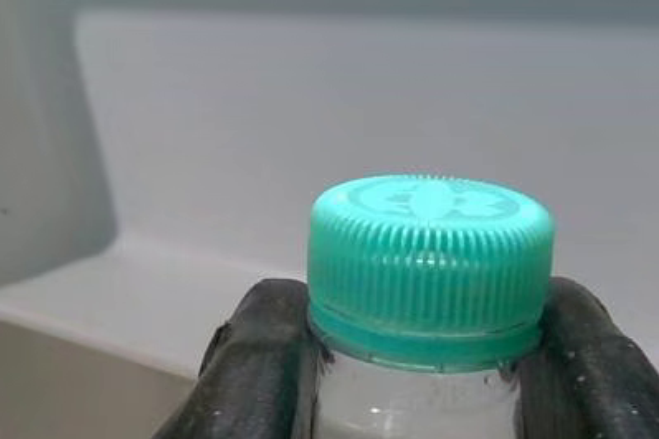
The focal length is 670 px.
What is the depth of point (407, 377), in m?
0.08
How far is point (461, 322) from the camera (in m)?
0.07
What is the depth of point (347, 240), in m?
0.07
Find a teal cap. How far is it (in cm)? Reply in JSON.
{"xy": [430, 268], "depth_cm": 7.1}
